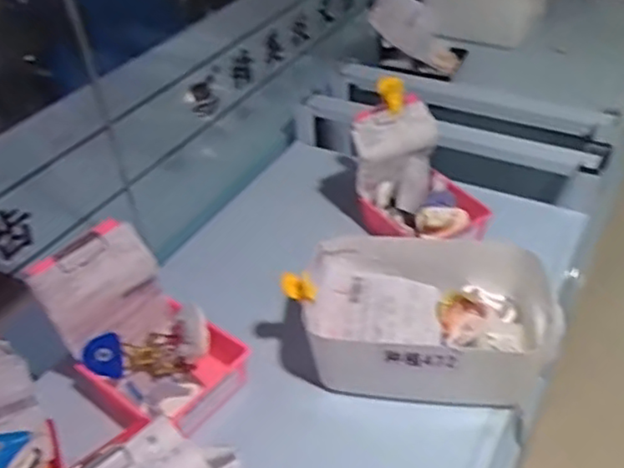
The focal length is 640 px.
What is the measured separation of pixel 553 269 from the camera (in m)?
1.074

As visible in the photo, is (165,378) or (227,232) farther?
(227,232)

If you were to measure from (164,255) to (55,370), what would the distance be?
0.284 meters

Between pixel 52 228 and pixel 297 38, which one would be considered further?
pixel 297 38

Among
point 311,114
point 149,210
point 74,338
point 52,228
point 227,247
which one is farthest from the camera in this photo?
point 149,210

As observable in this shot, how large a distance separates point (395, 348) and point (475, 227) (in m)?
0.356

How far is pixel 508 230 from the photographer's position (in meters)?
1.117

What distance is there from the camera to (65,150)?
35.44 inches

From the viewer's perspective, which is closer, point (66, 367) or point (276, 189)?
point (66, 367)

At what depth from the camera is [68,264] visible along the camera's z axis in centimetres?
81.8

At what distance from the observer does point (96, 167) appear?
37.93 inches

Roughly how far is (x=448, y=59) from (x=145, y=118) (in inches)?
32.12

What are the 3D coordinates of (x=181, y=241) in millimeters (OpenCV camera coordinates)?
(-238, 13, 1181)

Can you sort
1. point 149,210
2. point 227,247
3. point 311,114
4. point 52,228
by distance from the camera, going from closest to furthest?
1. point 52,228
2. point 227,247
3. point 311,114
4. point 149,210

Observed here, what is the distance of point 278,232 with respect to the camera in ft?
3.901

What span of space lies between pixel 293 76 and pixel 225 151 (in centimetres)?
24.3

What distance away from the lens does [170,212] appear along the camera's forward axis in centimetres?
153.4

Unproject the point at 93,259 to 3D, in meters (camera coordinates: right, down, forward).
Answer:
(-0.282, 0.033, 0.841)

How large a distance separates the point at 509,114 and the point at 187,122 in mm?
617

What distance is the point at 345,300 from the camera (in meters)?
0.884

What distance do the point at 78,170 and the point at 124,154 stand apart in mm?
90

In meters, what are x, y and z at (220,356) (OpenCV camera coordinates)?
(-0.123, 0.166, 0.872)

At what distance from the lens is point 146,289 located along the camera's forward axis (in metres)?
0.896
